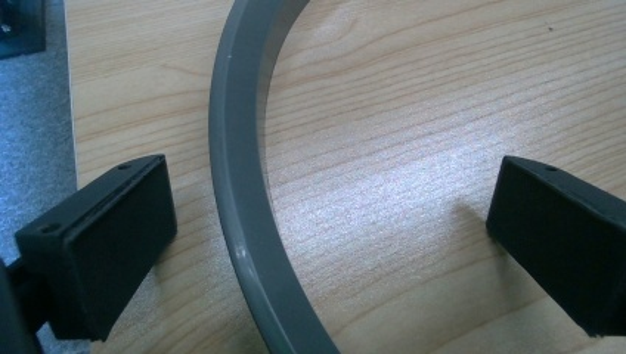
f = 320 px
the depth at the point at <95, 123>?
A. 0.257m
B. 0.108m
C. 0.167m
B

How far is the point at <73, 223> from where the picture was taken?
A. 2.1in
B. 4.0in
A

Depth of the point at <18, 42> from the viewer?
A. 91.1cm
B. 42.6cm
A

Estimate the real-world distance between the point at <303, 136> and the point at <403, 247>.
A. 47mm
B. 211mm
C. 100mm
A

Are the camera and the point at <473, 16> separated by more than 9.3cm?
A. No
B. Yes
B

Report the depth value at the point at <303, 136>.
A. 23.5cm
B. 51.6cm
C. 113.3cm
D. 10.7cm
D

